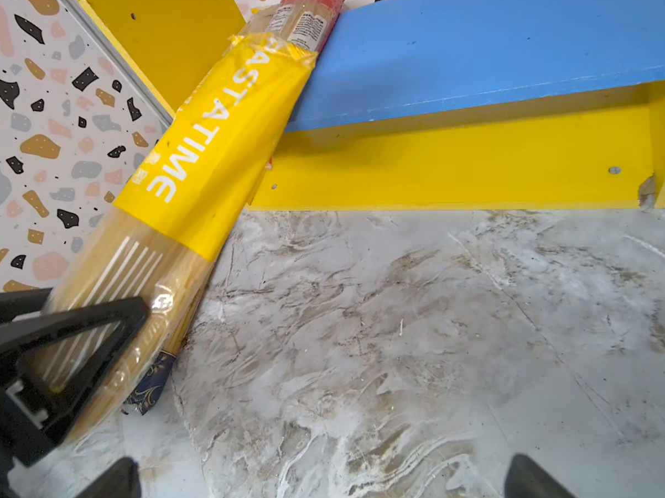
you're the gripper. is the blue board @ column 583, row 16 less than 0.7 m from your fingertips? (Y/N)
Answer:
Y
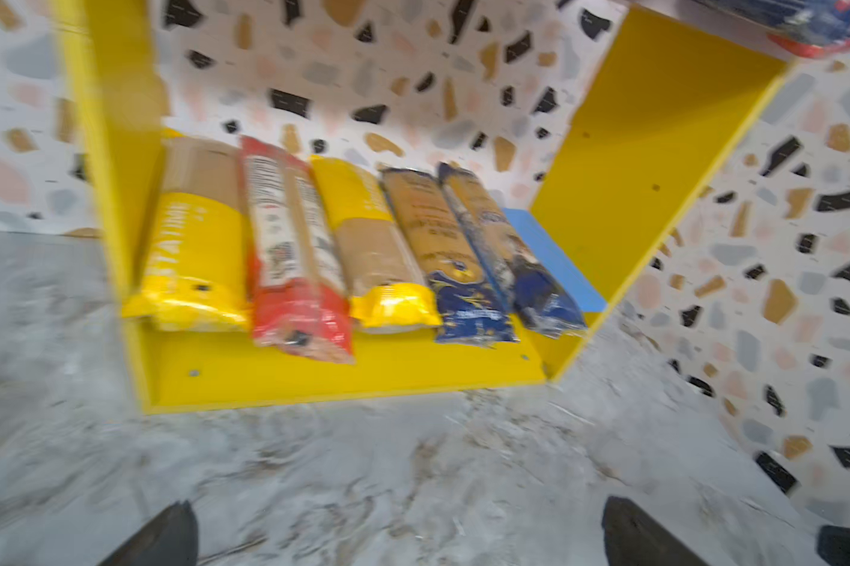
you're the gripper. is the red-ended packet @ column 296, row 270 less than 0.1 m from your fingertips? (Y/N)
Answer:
N
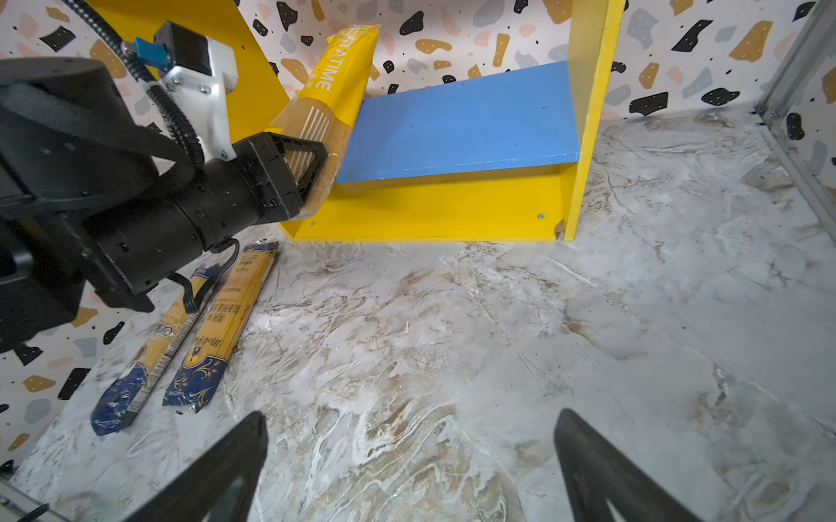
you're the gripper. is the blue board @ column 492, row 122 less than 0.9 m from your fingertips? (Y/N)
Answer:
Y
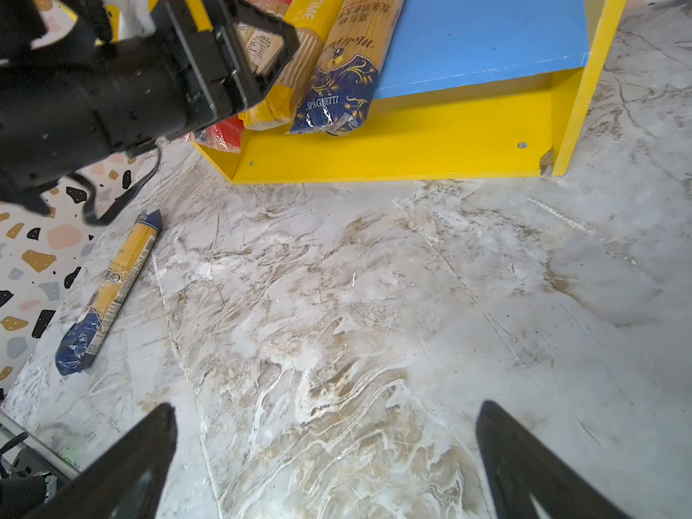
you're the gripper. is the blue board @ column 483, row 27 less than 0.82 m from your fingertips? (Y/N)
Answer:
Y
